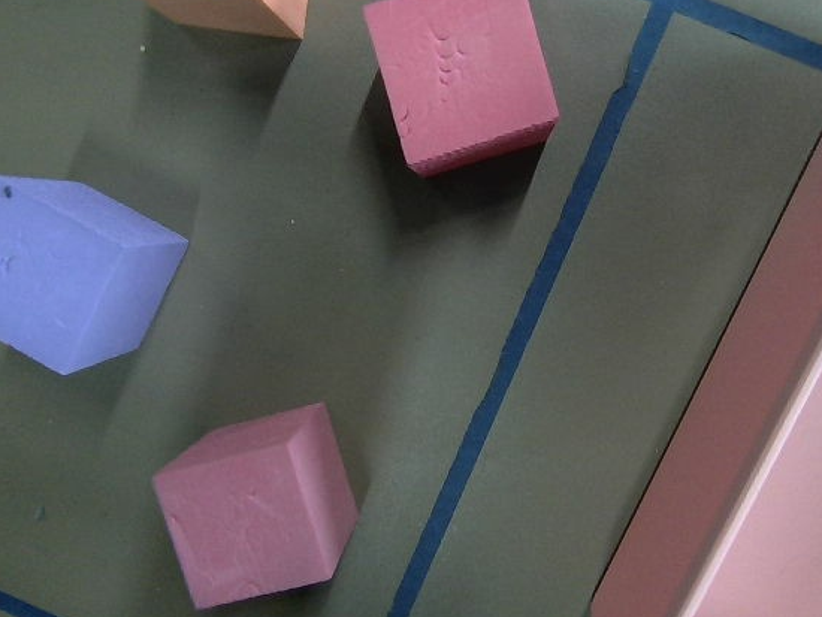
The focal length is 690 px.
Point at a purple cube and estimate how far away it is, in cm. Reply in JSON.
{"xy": [73, 269], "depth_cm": 27.2}
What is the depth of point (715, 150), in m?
0.308
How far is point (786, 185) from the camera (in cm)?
30.8
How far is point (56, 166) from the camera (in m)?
0.328
